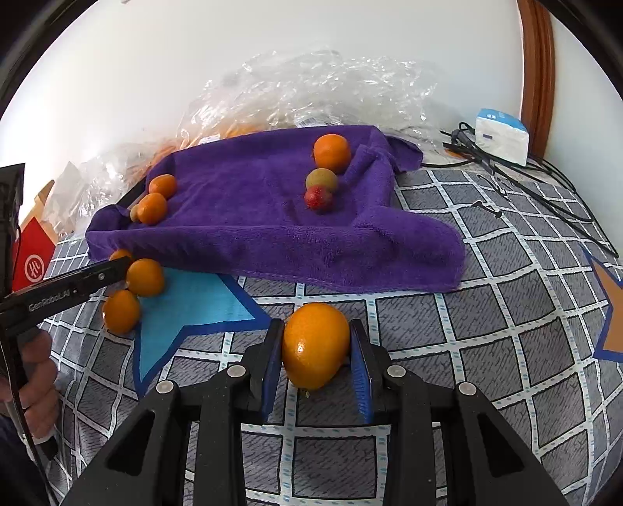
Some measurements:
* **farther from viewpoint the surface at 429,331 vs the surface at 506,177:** the surface at 506,177
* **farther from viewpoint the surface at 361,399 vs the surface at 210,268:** the surface at 210,268
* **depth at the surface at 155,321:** 14.6 cm
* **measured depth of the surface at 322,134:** 26.3 cm
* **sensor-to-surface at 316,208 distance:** 18.4 cm
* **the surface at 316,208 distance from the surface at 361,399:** 14.3 cm
